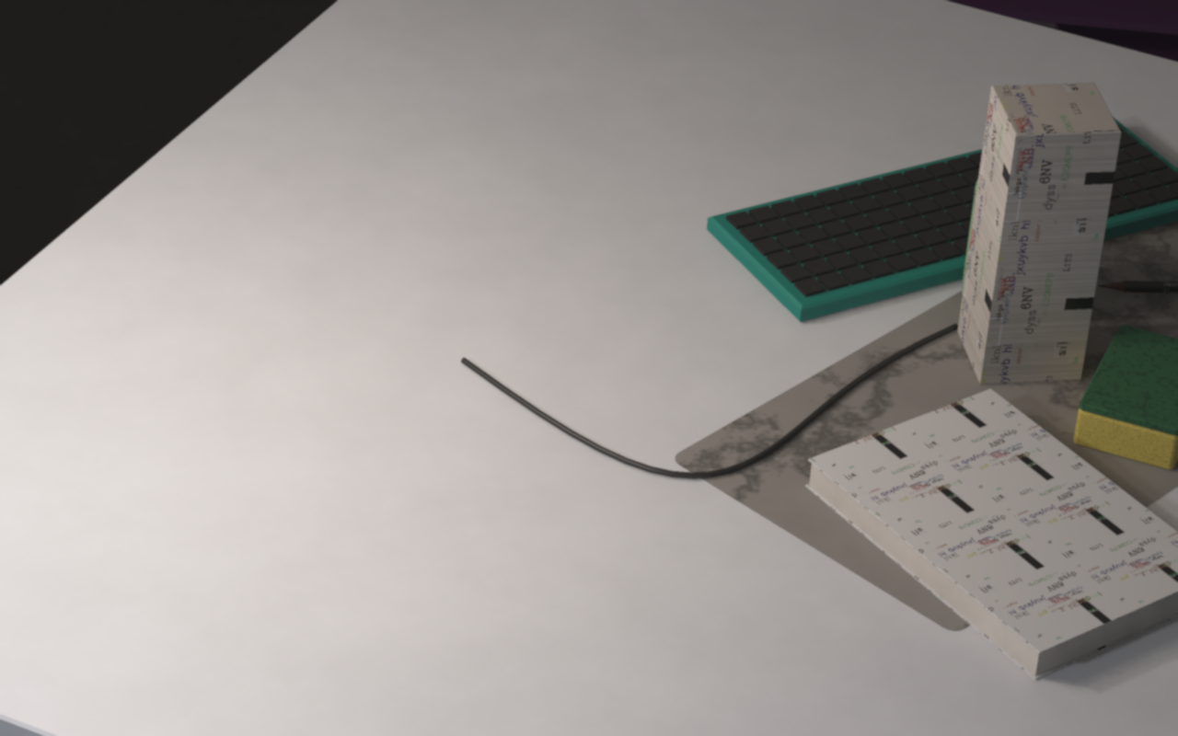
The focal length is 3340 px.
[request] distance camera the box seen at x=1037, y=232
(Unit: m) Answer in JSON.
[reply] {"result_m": 2.20}
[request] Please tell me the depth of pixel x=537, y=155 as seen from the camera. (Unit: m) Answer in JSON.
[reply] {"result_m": 2.48}
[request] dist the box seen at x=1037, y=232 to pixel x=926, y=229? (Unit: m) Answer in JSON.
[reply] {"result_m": 0.20}
